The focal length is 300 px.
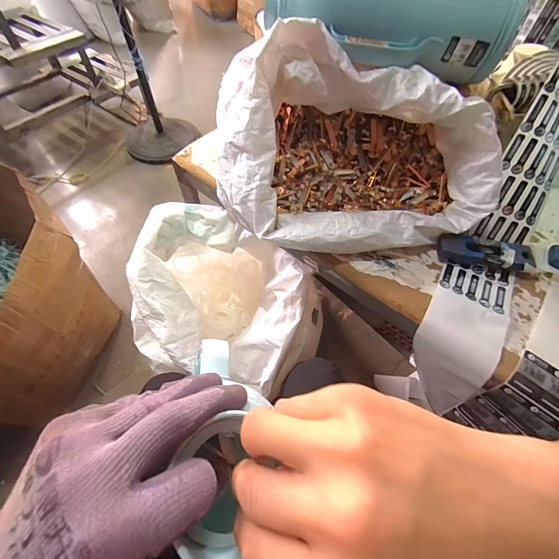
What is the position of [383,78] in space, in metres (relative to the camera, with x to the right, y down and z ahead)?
(0.146, -0.282, 0.422)

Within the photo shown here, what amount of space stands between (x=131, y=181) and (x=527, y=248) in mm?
1671

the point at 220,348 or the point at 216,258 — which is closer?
the point at 220,348

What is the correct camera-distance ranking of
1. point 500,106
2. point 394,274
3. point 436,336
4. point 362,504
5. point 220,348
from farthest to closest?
point 500,106, point 394,274, point 436,336, point 220,348, point 362,504

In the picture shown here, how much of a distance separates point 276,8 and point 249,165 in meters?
0.251

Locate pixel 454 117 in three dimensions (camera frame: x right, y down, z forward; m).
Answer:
(0.258, -0.239, 0.443)

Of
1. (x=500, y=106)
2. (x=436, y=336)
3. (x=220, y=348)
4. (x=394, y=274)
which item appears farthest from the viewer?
(x=500, y=106)

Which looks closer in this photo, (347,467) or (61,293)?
(347,467)

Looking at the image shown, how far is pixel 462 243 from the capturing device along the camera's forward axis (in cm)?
46.3

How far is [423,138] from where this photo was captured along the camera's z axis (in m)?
0.514

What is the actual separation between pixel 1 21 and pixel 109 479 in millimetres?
1870

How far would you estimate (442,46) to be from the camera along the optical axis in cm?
43.6

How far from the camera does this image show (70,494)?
115mm

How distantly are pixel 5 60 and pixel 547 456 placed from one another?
198.0cm

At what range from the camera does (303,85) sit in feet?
1.463

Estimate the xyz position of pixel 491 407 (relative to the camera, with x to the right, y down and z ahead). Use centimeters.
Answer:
(29.4, 17.7, 41.7)

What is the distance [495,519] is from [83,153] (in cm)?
209.7

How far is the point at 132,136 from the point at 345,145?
5.558ft

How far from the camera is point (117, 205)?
149.8cm

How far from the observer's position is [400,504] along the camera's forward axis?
3.80 inches

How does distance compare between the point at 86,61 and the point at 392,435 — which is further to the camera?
the point at 86,61

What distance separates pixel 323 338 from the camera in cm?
104.6

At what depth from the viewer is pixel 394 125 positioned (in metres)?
0.510
